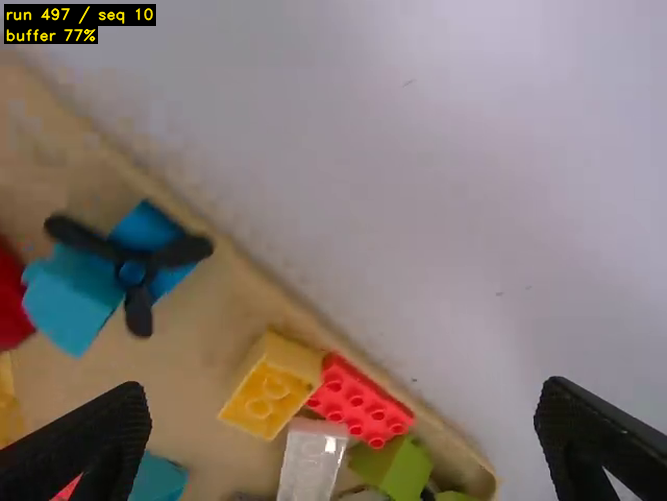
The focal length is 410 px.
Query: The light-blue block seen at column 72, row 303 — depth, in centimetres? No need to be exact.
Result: 15 cm
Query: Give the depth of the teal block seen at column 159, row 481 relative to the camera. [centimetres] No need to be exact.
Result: 24 cm
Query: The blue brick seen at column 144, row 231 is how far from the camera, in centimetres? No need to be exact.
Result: 16 cm
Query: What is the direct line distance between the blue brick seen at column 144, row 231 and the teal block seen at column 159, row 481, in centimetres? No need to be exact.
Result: 17 cm
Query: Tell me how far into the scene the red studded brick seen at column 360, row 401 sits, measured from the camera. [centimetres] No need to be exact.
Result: 21 cm
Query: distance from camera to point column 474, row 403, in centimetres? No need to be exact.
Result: 24 cm
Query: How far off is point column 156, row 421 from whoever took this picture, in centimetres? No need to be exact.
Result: 23 cm
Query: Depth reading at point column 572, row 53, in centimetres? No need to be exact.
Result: 15 cm
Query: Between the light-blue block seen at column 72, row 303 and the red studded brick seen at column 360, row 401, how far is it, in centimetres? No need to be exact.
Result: 14 cm
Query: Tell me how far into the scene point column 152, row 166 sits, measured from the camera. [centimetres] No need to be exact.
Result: 17 cm
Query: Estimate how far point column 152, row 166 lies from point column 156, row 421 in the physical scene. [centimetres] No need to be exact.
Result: 15 cm
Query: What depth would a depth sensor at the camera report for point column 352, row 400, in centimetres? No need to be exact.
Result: 21 cm
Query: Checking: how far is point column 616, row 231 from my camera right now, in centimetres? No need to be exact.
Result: 19 cm
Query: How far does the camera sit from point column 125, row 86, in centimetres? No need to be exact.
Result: 15 cm
